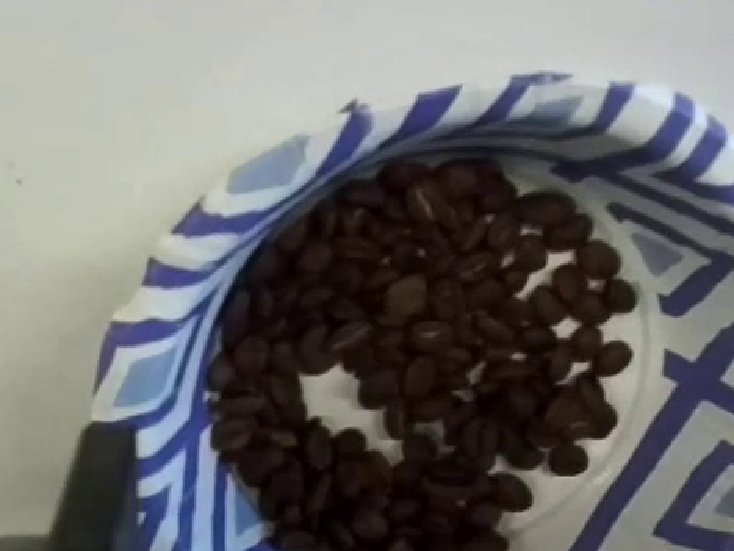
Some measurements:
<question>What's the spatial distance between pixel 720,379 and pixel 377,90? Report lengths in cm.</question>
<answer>9.8 centimeters</answer>
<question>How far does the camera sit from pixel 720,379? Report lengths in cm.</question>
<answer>26.1 centimeters</answer>
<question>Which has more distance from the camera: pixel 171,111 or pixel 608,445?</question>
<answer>pixel 608,445</answer>
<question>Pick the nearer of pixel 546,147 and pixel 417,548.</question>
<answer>pixel 546,147</answer>
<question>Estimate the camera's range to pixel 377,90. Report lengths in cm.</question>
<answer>24.4 centimeters</answer>
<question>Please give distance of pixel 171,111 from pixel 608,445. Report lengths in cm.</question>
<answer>13.2 centimeters</answer>
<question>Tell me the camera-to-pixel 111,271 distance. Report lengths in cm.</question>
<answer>24.9 centimeters</answer>
